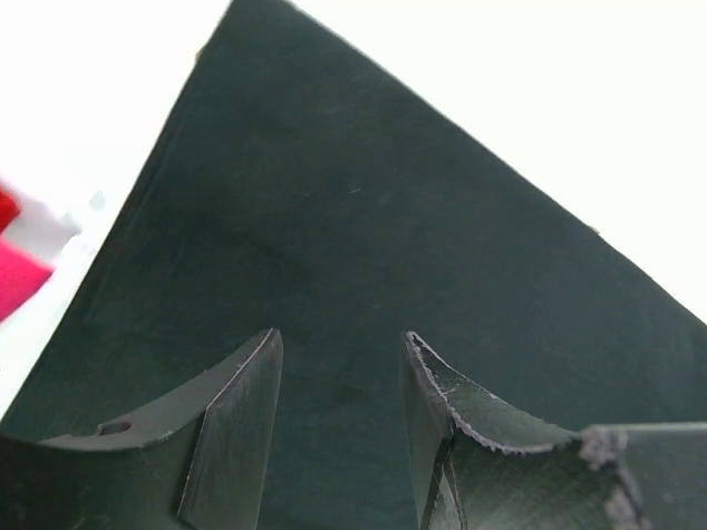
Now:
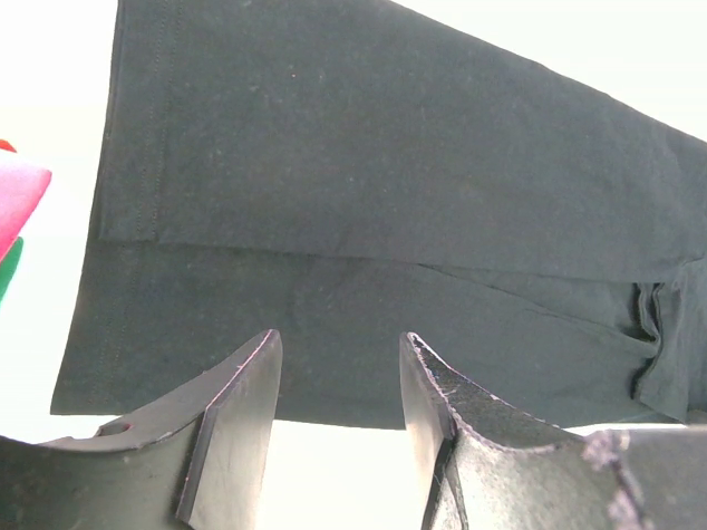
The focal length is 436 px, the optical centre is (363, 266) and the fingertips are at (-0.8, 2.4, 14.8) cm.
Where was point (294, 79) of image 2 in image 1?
[353, 195]
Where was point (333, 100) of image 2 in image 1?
[386, 224]
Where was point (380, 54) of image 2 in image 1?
[450, 191]
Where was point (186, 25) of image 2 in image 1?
[259, 116]
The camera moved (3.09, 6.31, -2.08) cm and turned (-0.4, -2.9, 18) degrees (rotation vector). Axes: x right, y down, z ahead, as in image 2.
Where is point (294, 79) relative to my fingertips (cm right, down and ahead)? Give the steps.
Same point in image 1: (353, 195)
Lens distortion: small
Without the rotation = (353, 195) rotated by (0.4, 2.9, -18) degrees = (353, 195)
Disparity in y = 195 - 79 = 116 px
Pixels from centre = 195 - 266 = -71 px
Depth = (focal length * move down - pixels from centre * move ahead) / disparity = (436 * 6.31 - (-71) * (-2.08)) / 116 = (2751.16 - 147.68) / 116 = 2603.48 / 116 = 22.4 cm
Right of the camera = (x - centre x) * depth / focal length = (294 - 363) * 22.4 / 436 = -3.5 cm
Down from the camera = (y - centre y) * depth / focal length = (79 - 266) * 22.4 / 436 = -9.6 cm
From the fingertips = (right, down, depth) - fingertips = (-3.5, -9.6, 22.4) - (-0.8, 2.4, 14.8) = (-2.7, -12.0, 7.6) cm
Would the fingertips close on that exact spot? no
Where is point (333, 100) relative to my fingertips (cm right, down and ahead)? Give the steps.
Same point in image 1: (386, 224)
Lens distortion: small
Without the rotation = (386, 224) rotated by (0.4, 2.9, -18) degrees = (393, 212)
Disparity in y = 212 - 100 = 112 px
Pixels from centre = 212 - 266 = -54 px
Depth = (focal length * move down - pixels from centre * move ahead) / disparity = (436 * 6.31 - (-54) * (-2.08)) / 112 = (2751.16 - 112.32) / 112 = 2638.84 / 112 = 23.6 cm
Right of the camera = (x - centre x) * depth / focal length = (333 - 363) * 23.6 / 436 = -1.6 cm
Down from the camera = (y - centre y) * depth / focal length = (100 - 266) * 23.6 / 436 = -9.0 cm
From the fingertips = (right, down, depth) - fingertips = (-1.6, -9.0, 23.6) - (-0.8, 2.4, 14.8) = (-0.8, -11.4, 8.8) cm
Would the fingertips close on that exact spot? no
